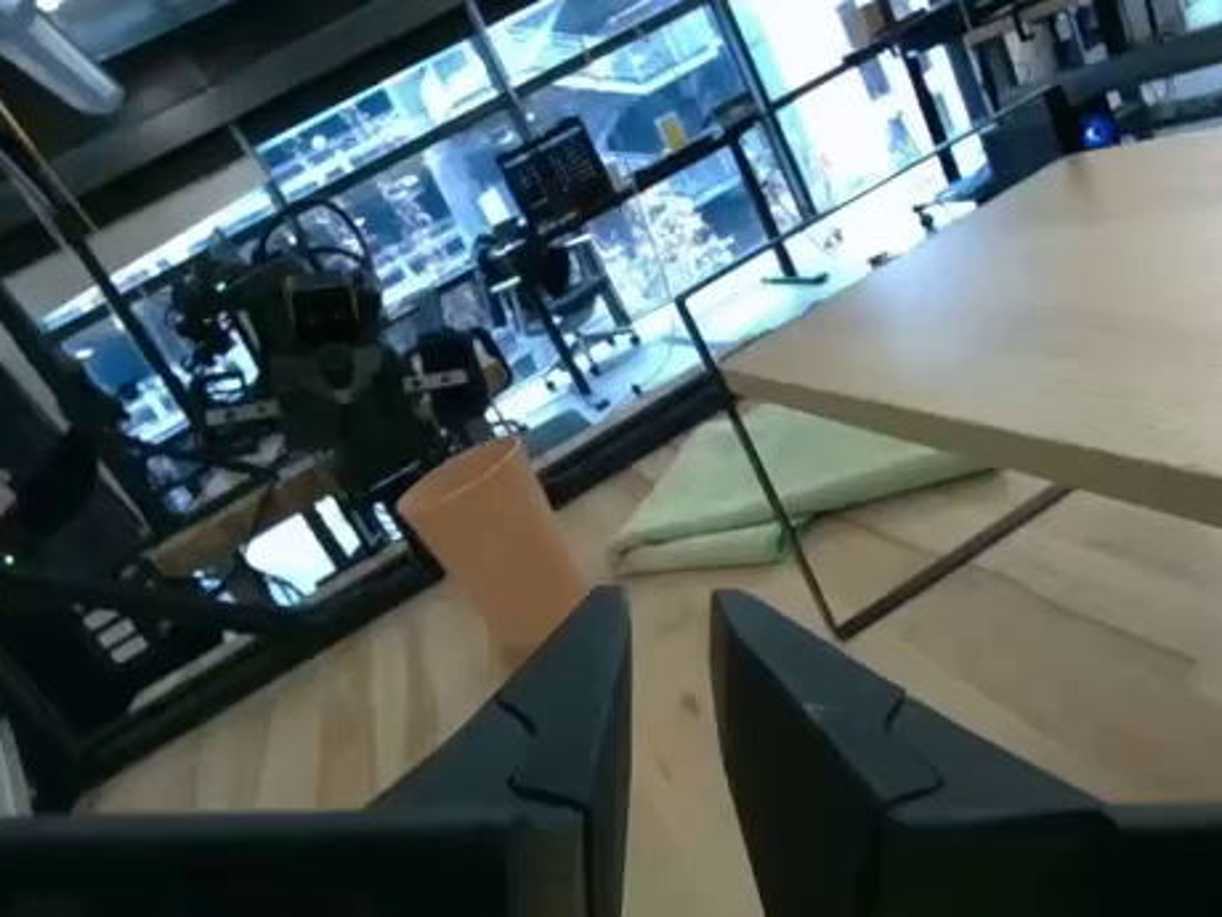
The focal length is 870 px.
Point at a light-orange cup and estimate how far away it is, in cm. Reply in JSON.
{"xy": [479, 509], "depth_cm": 51.7}
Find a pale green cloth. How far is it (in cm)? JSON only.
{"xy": [702, 522], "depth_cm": 55.8}
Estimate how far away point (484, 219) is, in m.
4.203
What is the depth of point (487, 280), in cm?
422.4
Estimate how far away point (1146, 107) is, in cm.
352.9
